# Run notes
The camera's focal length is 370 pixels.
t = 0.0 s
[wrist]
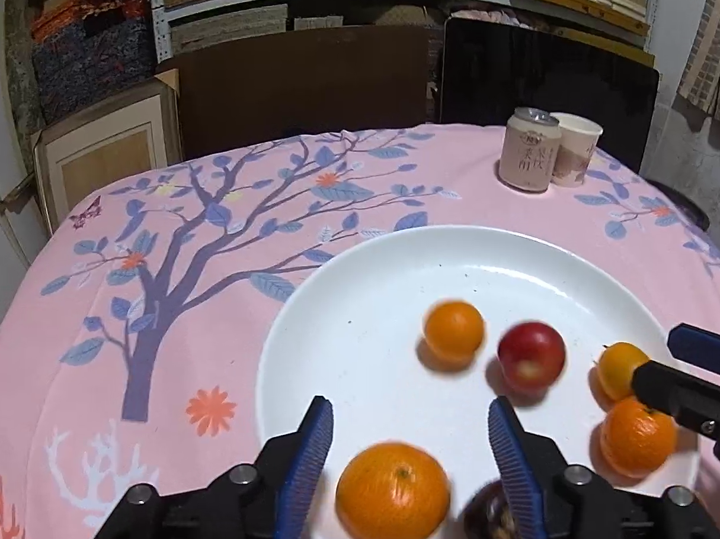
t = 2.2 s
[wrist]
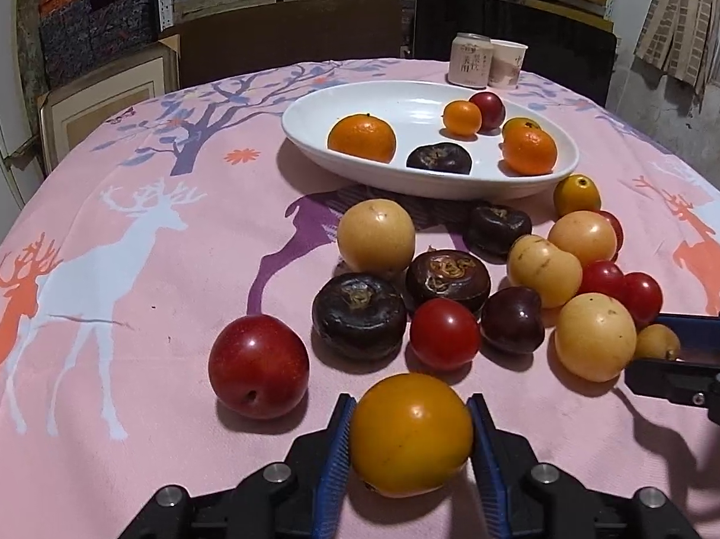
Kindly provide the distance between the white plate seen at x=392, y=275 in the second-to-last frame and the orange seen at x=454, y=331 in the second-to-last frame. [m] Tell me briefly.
Estimated: 0.08 meters.
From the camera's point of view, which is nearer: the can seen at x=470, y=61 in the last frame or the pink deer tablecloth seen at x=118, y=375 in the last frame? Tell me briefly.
It's the pink deer tablecloth.
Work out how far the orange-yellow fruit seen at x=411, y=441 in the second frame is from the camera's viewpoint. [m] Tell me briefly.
That's 0.09 meters.
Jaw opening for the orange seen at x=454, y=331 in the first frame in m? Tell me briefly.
The orange seen at x=454, y=331 in the first frame: about 0.03 meters.
